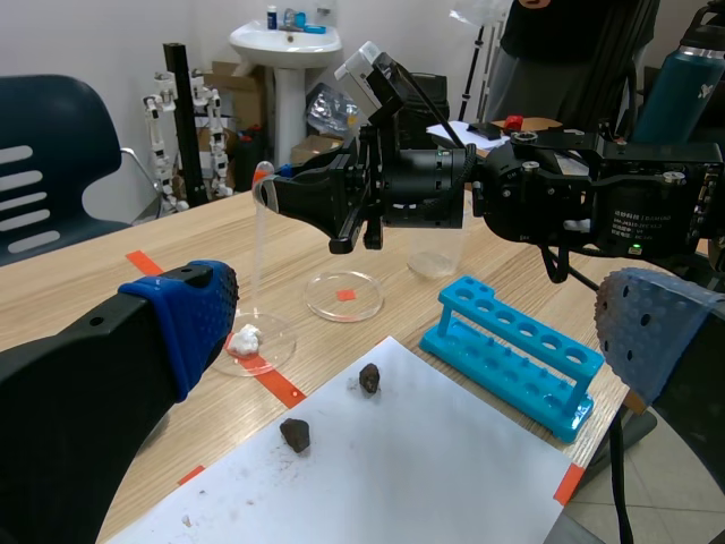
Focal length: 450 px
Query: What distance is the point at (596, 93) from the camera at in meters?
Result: 1.19 metres
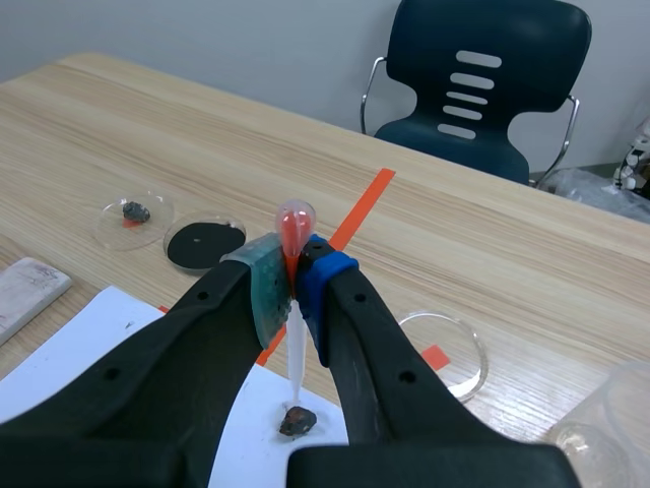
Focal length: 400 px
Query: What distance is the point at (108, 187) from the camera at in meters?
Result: 0.51 metres
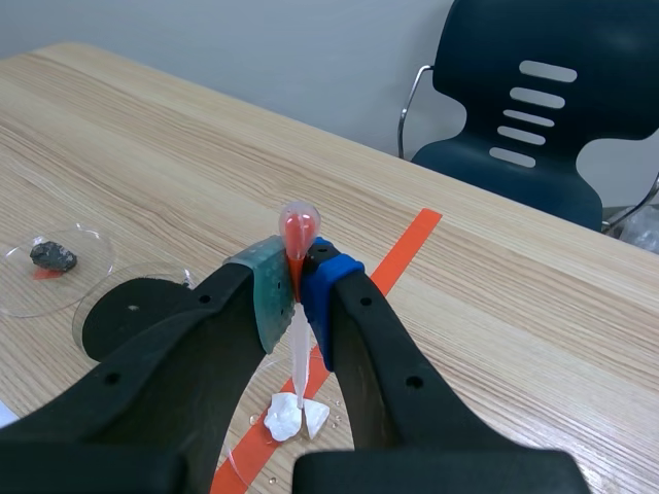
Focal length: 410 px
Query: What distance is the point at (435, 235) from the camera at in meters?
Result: 0.37 metres
